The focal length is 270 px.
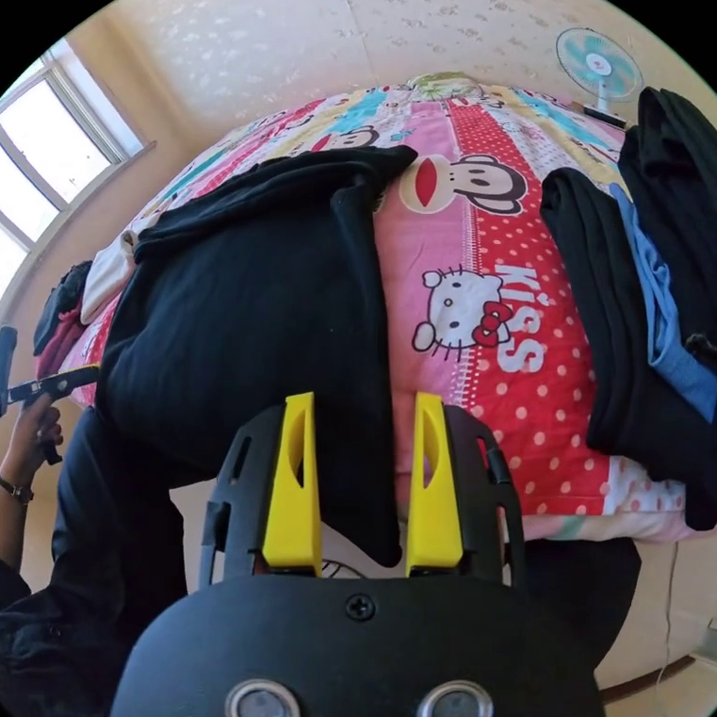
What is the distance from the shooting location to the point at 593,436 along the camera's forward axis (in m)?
0.119

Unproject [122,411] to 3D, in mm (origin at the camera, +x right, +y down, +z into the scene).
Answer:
(-301, 53, 251)

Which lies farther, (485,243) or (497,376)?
(485,243)

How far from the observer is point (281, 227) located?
11.74 inches

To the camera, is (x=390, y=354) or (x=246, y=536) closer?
(x=246, y=536)

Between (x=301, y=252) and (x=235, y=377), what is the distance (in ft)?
0.469

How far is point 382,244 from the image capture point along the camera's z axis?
0.836 feet

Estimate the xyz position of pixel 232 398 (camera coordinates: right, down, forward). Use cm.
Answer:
(-10.8, 3.1, 20.9)

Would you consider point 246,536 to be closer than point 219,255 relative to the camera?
Yes

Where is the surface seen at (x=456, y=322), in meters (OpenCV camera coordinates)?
(0.070, -0.027, 0.183)

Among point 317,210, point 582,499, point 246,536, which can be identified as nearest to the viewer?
point 246,536

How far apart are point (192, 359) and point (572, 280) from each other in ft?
1.115

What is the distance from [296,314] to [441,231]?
0.164 m

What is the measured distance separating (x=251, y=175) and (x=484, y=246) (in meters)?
0.378

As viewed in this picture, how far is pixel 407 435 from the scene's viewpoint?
0.159 meters

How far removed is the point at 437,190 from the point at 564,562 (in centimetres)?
40.2

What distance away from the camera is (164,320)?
0.922 ft

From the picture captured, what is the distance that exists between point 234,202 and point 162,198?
78.7 centimetres

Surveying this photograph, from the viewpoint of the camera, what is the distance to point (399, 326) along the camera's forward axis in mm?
195

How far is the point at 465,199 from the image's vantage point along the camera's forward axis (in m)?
0.277

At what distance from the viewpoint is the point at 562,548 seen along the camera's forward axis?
12.4cm

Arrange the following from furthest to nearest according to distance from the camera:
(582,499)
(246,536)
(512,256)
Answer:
(512,256) → (582,499) → (246,536)

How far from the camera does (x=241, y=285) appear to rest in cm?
26.3
